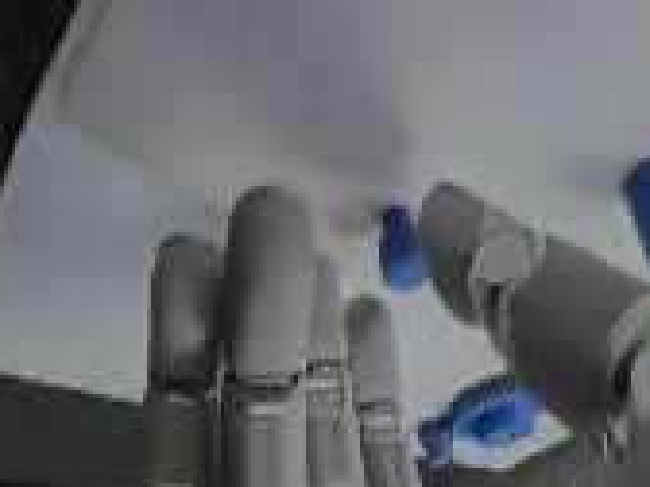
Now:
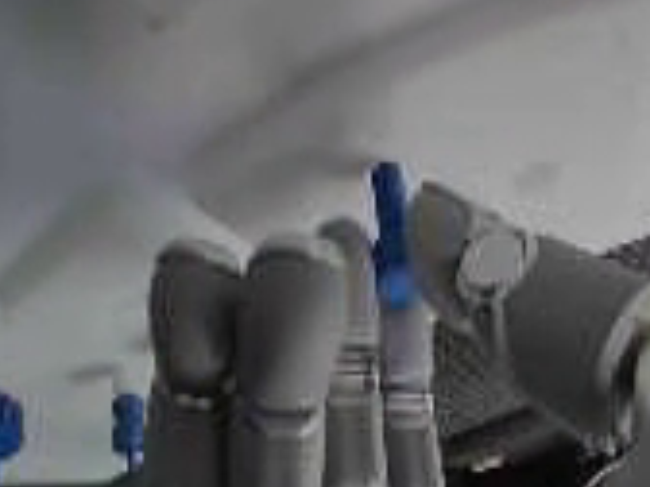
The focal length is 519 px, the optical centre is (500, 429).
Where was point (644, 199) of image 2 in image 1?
out of view
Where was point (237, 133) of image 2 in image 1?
out of view
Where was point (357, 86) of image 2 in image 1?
out of view
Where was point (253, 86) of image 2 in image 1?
out of view
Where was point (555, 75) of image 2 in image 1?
out of view
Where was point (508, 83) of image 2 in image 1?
out of view
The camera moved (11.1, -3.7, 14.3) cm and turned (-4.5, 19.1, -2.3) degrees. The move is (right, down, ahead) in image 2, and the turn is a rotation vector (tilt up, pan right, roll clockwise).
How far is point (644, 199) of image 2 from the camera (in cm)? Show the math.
Match in image 1: out of view, so can't triangulate
Depth by eye ≈ 20.5 cm
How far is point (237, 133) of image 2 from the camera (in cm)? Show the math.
Match in image 1: out of view, so can't triangulate
Depth by eye ≈ 9.6 cm
